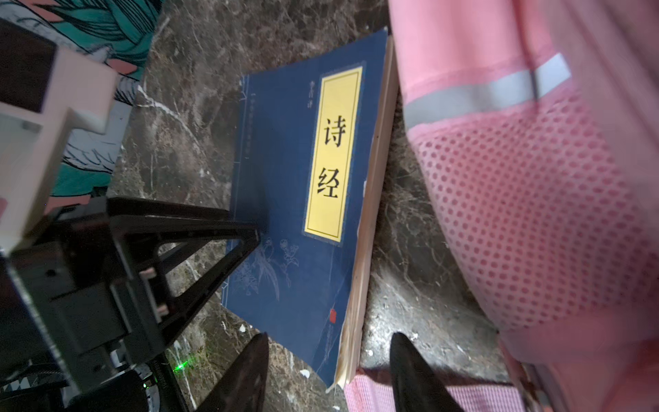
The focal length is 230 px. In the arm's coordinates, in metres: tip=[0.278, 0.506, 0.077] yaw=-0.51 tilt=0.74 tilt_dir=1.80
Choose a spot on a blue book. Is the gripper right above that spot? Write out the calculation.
Blue book: at (316, 116)
Going straight down, the gripper lands at: (373, 304)
Gap right in the image ≈ -0.029 m
Gap up in the image ≈ 0.111 m
Image right, in the arm's axes = (cos(yaw), sin(yaw)) = (cos(-0.51), sin(-0.51)) = (0.873, -0.488)
Image up, in the arm's axes = (-sin(yaw), cos(yaw)) = (0.488, 0.873)
Move = gap right × image right + gap up × image up = -0.029 × (0.873, -0.488) + 0.111 × (0.488, 0.873) = (0.029, 0.111) m
Target = tip + move = (0.278, 0.506) + (0.029, 0.111) = (0.307, 0.617) m
Distance to move = √(0.029² + 0.111²) = 0.115 m
Lined up (within 0.02 m)? 0.115 ≥ 0.02, so no
